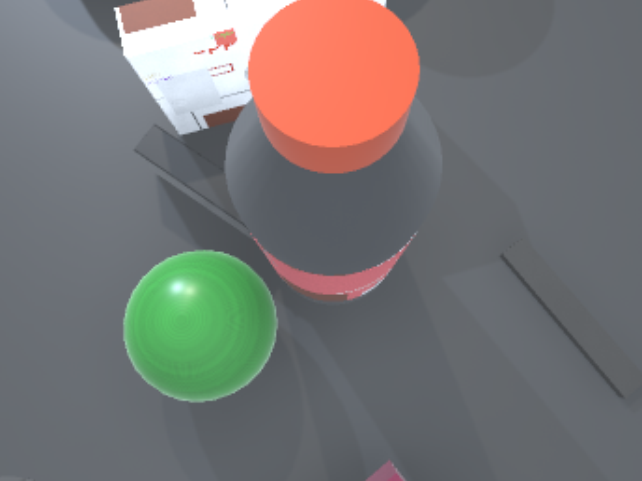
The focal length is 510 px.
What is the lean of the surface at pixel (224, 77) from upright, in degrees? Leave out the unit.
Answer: 0
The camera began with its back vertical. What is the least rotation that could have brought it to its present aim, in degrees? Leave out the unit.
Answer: 78
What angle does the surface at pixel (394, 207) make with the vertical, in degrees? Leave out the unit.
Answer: 28
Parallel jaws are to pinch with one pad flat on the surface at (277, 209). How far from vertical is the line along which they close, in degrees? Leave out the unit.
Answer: 62
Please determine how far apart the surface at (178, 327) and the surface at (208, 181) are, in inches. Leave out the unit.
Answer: 2.6
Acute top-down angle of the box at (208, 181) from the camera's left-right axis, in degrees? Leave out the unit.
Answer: 35
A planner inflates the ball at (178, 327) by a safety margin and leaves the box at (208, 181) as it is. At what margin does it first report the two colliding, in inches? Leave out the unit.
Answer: 0.5
